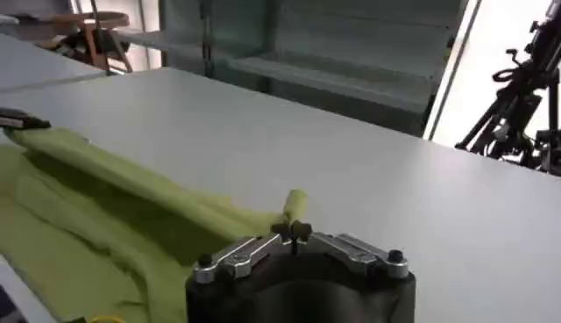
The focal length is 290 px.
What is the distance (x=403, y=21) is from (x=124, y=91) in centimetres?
112.6

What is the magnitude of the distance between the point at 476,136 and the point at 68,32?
3217mm

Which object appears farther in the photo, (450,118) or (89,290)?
(450,118)

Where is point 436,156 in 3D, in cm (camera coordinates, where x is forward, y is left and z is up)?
(51.0, -26.9, 1.8)

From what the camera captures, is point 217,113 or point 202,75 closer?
point 217,113

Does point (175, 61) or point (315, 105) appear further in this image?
point (175, 61)

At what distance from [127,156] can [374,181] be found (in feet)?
1.24

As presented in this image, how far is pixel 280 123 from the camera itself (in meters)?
0.59

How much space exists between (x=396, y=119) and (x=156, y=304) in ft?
4.39

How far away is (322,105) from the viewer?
154.2 centimetres

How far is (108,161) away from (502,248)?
48.2 cm

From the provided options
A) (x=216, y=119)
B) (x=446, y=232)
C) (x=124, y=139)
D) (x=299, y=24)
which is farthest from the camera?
(x=299, y=24)

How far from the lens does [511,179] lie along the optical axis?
45.9 centimetres

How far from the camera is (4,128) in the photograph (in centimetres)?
41.4

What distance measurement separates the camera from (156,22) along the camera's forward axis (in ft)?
7.90

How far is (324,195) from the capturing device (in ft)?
1.28

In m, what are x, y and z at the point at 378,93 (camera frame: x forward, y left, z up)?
(1.059, -0.345, 0.268)

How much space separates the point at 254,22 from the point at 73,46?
6.131 ft

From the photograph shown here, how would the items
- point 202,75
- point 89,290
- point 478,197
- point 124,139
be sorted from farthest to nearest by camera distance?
point 202,75
point 124,139
point 478,197
point 89,290

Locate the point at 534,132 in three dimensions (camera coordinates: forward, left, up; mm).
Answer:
(1016, -885, 121)

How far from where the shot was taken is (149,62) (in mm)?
2646

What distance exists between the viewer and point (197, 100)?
2.235 feet

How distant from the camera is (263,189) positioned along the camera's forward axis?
1.293 feet
